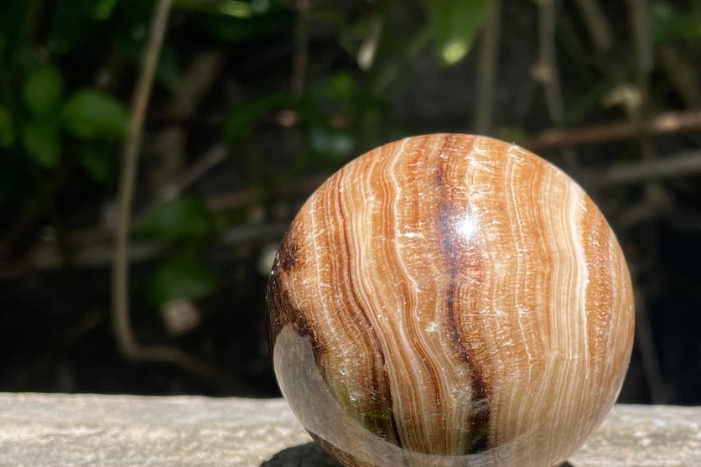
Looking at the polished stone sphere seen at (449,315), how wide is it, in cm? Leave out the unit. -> 7.0
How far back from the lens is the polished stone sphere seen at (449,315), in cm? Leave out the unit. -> 31.2
